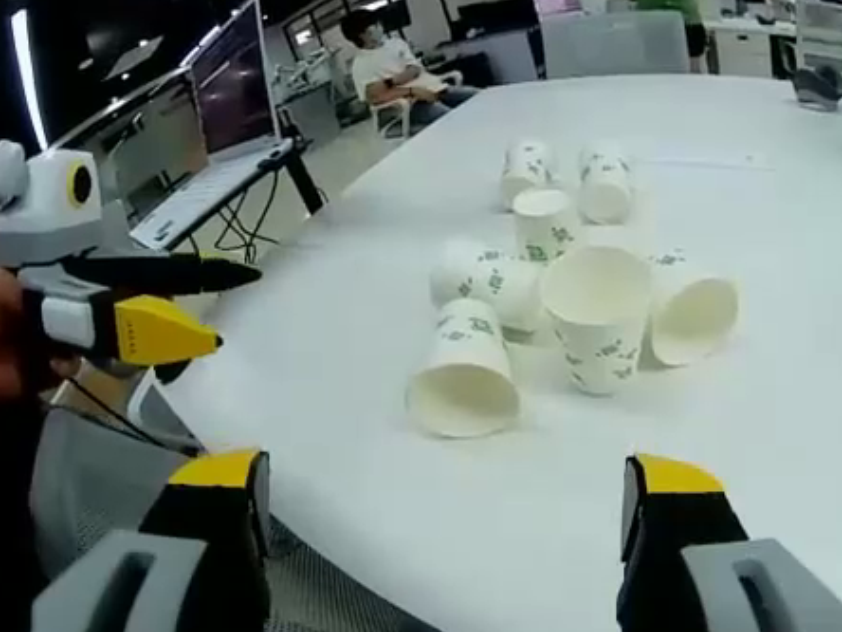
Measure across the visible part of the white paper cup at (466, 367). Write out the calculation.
True size ≈ 6.5 cm
Endpoints: (410, 383), (507, 357)
Apparent size = √((507 − 410)² + (383 − 357)²) = 100 px
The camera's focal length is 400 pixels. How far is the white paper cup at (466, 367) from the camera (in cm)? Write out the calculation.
Distance = focal length × true size ÷ apparent size = 400 × 6.5 ÷ 100 = 26.0 cm
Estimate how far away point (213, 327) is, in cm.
50.5
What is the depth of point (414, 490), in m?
0.240
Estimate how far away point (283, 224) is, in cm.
287.6
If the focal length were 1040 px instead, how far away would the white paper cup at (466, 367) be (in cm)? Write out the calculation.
Distance = focal length × true size ÷ apparent size = 1040 × 6.5 ÷ 100 = 67.6 cm
